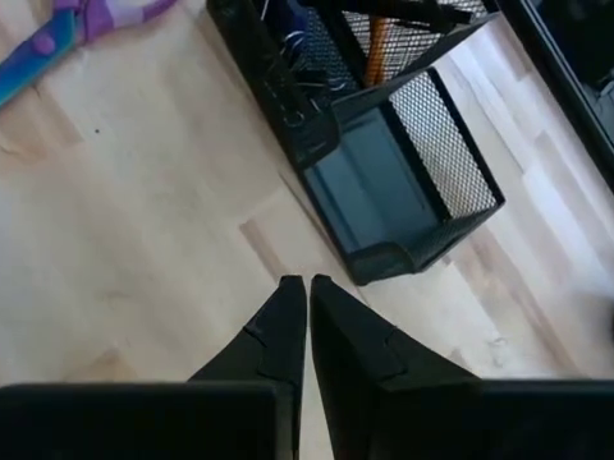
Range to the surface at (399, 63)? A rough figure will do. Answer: 0.27 metres
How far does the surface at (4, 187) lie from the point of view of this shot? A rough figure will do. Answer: 0.18 metres
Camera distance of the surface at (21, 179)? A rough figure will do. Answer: 0.18 metres
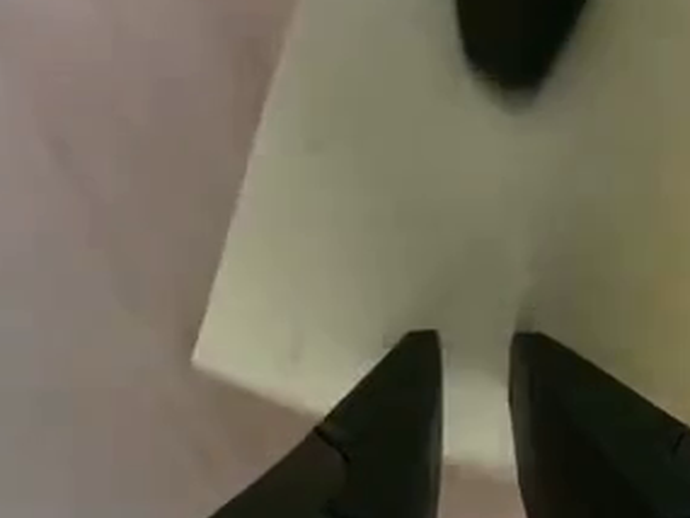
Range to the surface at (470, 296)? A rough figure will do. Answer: 0.10 metres
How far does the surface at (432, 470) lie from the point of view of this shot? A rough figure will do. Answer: 0.08 metres
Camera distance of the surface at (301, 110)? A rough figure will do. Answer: 0.10 metres
